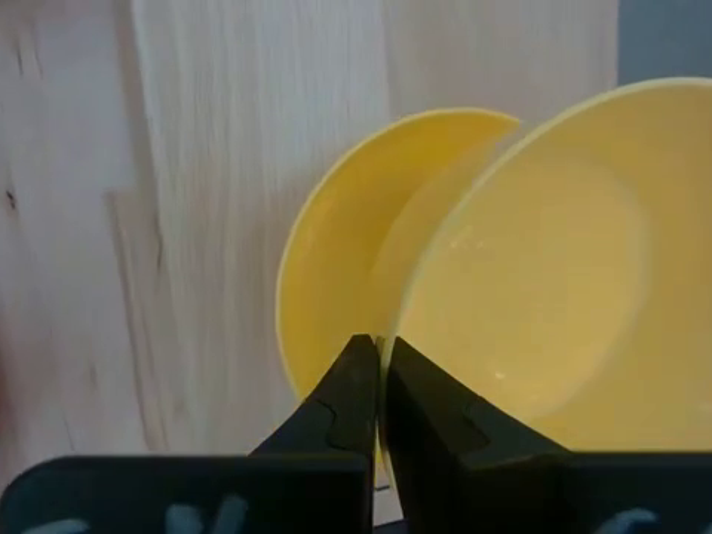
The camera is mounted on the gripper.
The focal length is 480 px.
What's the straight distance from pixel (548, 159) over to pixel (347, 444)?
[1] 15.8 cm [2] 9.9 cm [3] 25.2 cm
2
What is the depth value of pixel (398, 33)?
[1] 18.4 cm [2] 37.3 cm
1
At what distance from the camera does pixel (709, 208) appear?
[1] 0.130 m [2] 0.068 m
1
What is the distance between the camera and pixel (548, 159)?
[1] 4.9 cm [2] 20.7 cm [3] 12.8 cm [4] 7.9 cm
3
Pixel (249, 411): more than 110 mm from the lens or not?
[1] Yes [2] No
1
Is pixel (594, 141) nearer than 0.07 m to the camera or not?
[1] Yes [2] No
2
